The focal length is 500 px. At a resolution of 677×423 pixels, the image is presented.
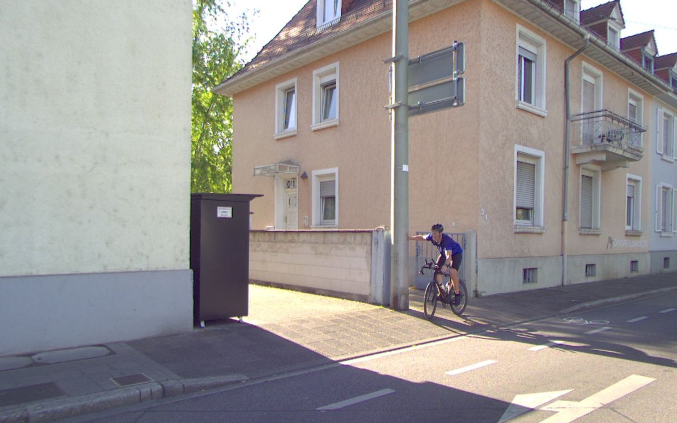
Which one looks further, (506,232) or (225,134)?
(225,134)

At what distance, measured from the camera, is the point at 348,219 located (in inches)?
617

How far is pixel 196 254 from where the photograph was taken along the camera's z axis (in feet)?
24.5

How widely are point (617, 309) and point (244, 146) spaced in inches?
566

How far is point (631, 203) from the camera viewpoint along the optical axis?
19.4 meters

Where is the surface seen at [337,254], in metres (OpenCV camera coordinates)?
(-0.02, 0.92, 10.92)

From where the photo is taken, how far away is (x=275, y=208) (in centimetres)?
1859

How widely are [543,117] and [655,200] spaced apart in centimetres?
1011

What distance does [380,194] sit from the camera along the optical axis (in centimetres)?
1474

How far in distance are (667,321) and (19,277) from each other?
421 inches

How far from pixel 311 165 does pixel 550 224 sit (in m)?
7.68

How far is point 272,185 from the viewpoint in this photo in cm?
1875

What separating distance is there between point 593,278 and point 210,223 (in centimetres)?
1402

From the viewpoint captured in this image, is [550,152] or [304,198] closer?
[550,152]

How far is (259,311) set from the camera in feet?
28.8

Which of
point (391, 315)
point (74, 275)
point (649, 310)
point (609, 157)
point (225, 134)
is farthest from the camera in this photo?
point (225, 134)

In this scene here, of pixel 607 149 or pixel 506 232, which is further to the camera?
pixel 607 149

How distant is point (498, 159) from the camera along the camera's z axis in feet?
42.3

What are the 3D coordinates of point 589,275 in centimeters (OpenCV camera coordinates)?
(817, 202, 1656)

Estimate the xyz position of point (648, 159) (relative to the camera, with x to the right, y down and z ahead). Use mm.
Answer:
(12310, -1975, 20556)

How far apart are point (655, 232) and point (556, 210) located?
9112 millimetres

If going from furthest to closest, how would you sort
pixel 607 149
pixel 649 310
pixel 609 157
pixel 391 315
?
pixel 609 157, pixel 607 149, pixel 649 310, pixel 391 315

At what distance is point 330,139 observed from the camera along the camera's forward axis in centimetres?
1640
